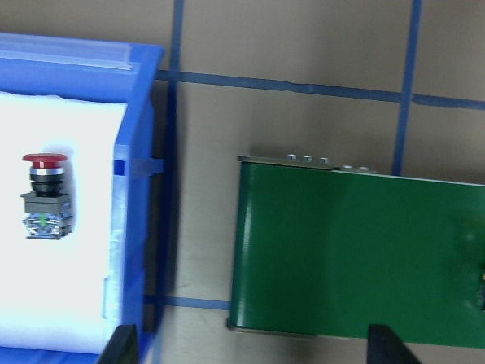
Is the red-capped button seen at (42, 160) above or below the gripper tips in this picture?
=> above
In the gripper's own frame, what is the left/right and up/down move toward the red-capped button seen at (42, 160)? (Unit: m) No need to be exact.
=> 0.18 m to the left; 0.07 m up
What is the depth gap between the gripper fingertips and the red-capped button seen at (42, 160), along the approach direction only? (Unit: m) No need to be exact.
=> approximately 0.18 m
